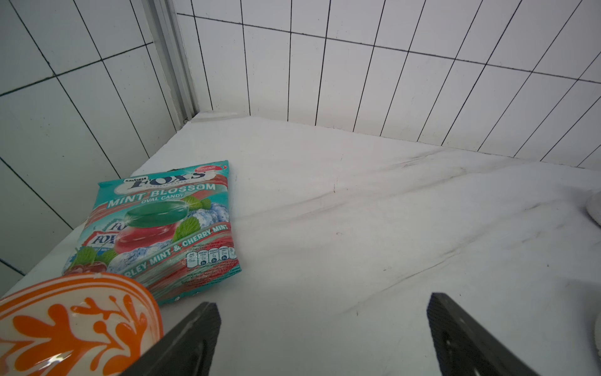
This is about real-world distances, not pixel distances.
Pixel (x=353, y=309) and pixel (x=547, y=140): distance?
roughly 19.2 inches
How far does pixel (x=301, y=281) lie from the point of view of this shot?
roughly 7.5 inches
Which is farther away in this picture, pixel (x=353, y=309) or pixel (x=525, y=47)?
pixel (x=525, y=47)
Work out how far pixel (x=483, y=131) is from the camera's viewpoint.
roughly 15.2 inches
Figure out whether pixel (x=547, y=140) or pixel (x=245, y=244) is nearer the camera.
pixel (x=245, y=244)
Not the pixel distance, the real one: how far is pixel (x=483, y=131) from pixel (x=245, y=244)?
roughly 17.6 inches
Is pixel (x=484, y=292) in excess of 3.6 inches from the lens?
yes
